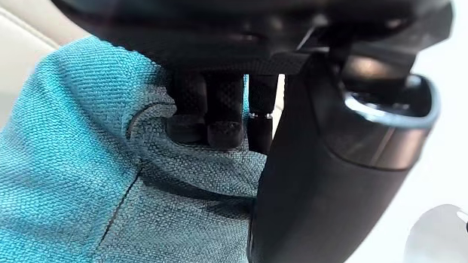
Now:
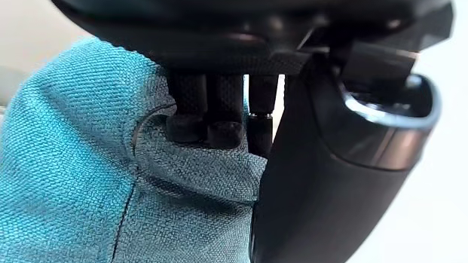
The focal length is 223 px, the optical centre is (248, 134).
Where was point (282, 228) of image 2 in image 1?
on the gripper
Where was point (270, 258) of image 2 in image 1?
on the gripper
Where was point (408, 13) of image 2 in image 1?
on the gripper
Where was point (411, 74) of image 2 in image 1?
on the gripper
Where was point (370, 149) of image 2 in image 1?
on the gripper
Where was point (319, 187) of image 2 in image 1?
on the gripper
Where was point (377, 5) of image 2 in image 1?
on the gripper
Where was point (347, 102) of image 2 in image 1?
on the gripper
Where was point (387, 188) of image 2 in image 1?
on the gripper
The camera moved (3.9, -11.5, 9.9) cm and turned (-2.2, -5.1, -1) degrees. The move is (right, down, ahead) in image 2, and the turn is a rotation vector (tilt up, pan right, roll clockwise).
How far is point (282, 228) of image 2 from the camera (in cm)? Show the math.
Match in image 1: it moves with the camera, so can't triangulate
Depth by eye ≈ 6.4 cm
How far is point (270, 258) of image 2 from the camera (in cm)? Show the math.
Match in image 1: it moves with the camera, so can't triangulate
Depth by eye ≈ 7.1 cm
